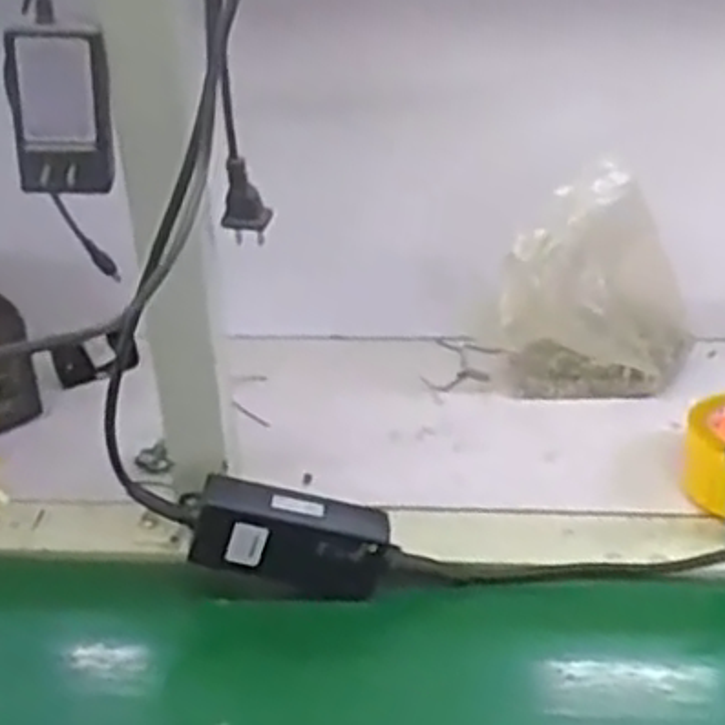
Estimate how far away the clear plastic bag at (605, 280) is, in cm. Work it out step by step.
Endpoints: (604, 163), (604, 397)
True size ~ 17.4 cm
Size in the image = 397 - 163 = 234 px
Focal length ~ 1080 px
Depth = focal length * true size / size in the image = 1080 * 17.4 / 234 = 80.3 cm
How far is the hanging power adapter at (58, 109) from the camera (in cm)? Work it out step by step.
Endpoints: (52, 24), (65, 193)
True size ~ 8.7 cm
Size in the image = sqrt((65 - 52)**2 + (193 - 24)**2) = 169 px
Depth = focal length * true size / size in the image = 1080 * 8.7 / 169 = 55.6 cm
